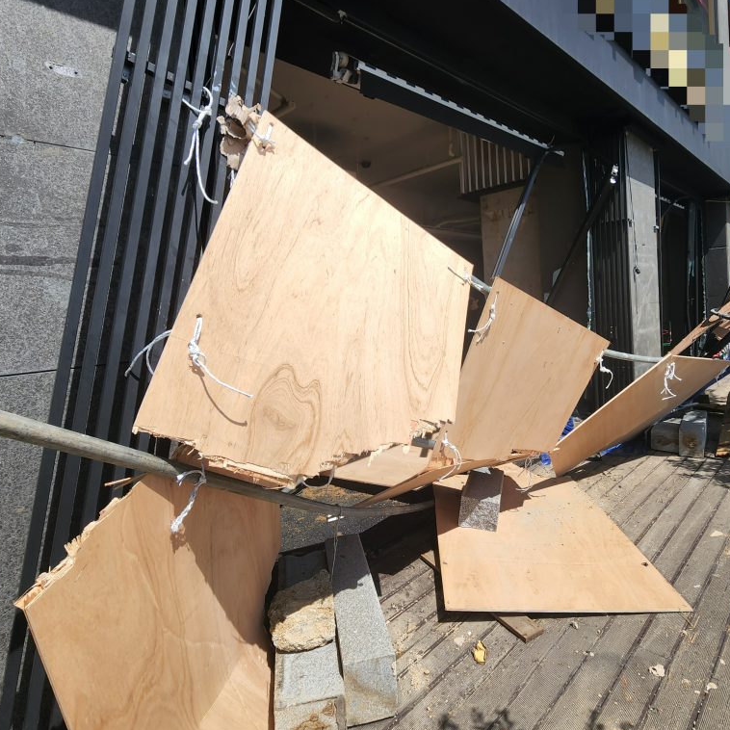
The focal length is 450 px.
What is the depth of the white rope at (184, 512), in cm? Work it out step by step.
Edge pixels: (204, 469), (170, 530)
Actual size ≈ 22.8 cm
Size in pixels = √((204 − 170)² + (530 − 469)²) = 70 px
Depth = focal length × actual size ÷ size in pixels = 450 × 22.8 ÷ 70 = 146.6 cm
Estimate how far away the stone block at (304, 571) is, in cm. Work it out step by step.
Edge pixels: (278, 573), (326, 566)
Actual size ≈ 26.8 cm
Size in pixels = √((326 − 278)² + (573 − 566)²) = 49 px
Depth = focal length × actual size ÷ size in pixels = 450 × 26.8 ÷ 49 = 246.1 cm
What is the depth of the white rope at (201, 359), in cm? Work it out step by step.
Edge pixels: (197, 316), (249, 398)
Actual size ≈ 28.4 cm
Size in pixels = √((249 − 197)² + (398 − 316)²) = 97 px
Depth = focal length × actual size ÷ size in pixels = 450 × 28.4 ÷ 97 = 131.8 cm
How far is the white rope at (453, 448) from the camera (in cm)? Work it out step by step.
Edge pixels: (447, 430), (443, 479)
Actual size ≈ 26.8 cm
Size in pixels = √((447 − 443)² + (479 − 430)²) = 49 px
Depth = focal length × actual size ÷ size in pixels = 450 × 26.8 ÷ 49 = 246.1 cm
